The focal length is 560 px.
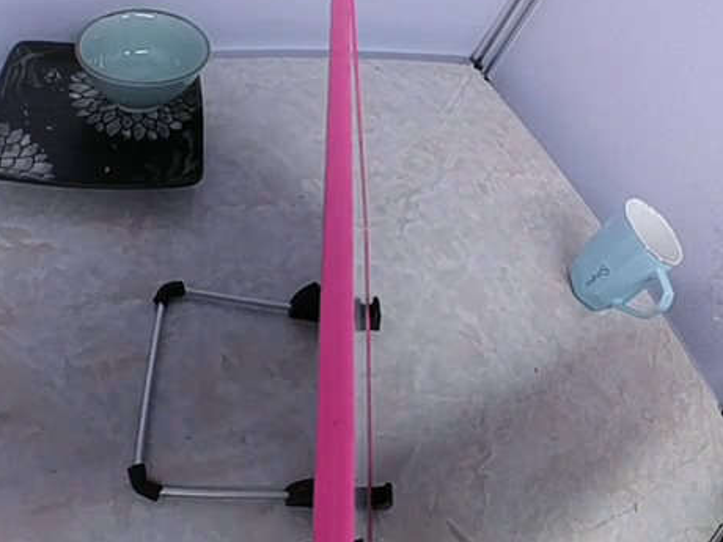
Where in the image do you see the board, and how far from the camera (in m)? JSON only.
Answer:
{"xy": [335, 198], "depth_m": 0.121}

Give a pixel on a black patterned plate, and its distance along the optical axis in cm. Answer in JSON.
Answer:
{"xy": [54, 151], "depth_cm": 40.5}

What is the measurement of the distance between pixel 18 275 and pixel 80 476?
6.09 inches

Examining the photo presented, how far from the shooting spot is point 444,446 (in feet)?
1.332

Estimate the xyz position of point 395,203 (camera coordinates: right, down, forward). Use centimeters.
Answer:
(3.3, -6.6, 54.5)

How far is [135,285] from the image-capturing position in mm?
382

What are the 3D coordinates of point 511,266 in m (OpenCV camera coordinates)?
(0.155, -0.005, 0.561)

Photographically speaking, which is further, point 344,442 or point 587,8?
point 587,8

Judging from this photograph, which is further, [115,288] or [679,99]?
[679,99]

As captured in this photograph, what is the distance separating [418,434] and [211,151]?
0.306 metres

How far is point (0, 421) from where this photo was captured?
0.937 ft

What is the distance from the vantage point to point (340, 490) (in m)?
0.083

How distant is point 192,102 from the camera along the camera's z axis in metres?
0.481

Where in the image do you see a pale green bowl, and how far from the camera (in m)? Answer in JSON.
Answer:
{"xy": [142, 54], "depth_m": 0.467}

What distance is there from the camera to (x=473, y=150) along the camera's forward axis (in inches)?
26.14

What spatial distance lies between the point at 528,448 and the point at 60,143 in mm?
472

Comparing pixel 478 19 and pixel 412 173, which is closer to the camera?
pixel 412 173

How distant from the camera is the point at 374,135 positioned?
597mm

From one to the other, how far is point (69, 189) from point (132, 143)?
0.071 meters

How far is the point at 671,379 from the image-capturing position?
0.575 m

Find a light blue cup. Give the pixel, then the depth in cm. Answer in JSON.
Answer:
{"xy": [627, 261], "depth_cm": 50.6}
